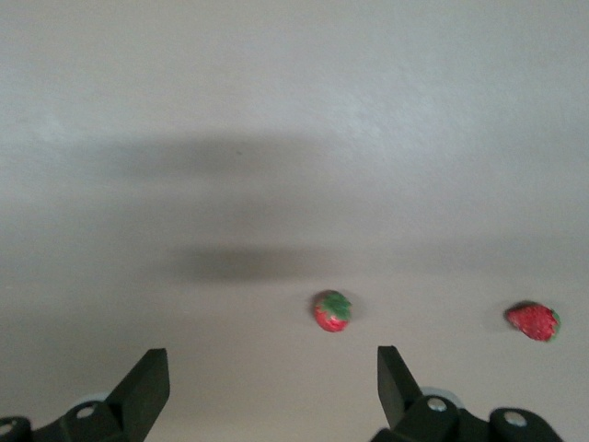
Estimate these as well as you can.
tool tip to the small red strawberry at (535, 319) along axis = 12 cm
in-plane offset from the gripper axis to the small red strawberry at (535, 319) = right by 21 cm, down by 4 cm
